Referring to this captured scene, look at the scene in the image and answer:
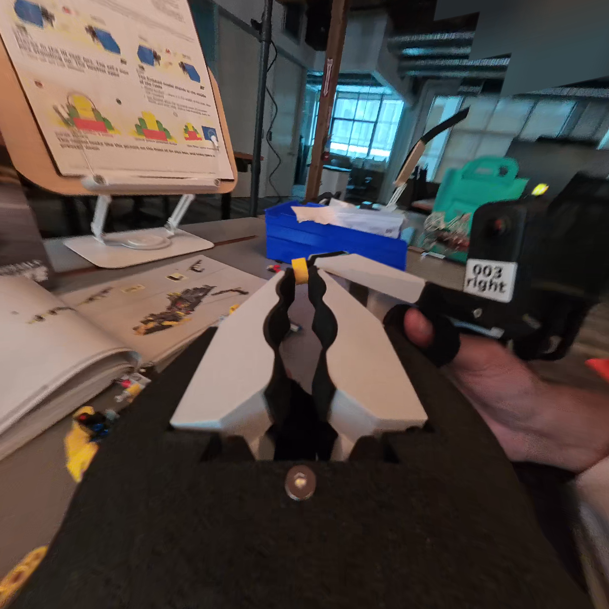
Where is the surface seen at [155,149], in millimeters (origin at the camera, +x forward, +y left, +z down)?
(410, 240, -249)

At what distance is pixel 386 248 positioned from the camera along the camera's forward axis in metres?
0.469

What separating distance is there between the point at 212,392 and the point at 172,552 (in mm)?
34

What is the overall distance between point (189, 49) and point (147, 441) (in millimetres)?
648

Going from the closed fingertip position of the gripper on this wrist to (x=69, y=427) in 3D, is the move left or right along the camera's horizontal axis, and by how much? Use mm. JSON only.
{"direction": "left", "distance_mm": 179}

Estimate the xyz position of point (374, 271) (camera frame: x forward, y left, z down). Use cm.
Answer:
(14.7, -4.0, -1.9)

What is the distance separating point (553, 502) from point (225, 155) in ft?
2.127

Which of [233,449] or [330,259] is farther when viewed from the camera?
[330,259]

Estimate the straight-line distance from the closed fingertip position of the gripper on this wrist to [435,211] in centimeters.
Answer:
131.1

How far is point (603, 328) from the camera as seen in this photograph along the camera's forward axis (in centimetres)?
220.5

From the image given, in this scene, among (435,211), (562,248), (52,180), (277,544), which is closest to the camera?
(277,544)

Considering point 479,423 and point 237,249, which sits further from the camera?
point 237,249

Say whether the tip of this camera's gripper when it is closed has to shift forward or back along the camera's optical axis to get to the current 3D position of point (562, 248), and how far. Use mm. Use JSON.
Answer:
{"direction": "forward", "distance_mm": 820}

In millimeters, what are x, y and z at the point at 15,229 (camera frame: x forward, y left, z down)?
(293, 332, -86)

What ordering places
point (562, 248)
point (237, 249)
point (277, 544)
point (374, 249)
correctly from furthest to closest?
point (562, 248), point (237, 249), point (374, 249), point (277, 544)

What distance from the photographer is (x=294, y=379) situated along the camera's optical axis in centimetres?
27.1

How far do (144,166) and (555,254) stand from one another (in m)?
1.353

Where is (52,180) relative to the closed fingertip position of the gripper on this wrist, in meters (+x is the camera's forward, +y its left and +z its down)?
(0.169, 0.317, -0.142)

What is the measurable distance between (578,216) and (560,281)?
0.286 m

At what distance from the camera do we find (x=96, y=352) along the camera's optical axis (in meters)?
0.212

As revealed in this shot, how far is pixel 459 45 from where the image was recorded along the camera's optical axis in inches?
162.56

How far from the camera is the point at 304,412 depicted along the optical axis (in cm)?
21.8

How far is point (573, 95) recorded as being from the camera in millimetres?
4772

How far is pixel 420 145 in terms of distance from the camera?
134.8 centimetres

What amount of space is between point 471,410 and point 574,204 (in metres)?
1.457

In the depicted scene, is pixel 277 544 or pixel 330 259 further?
pixel 330 259

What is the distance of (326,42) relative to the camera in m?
4.720
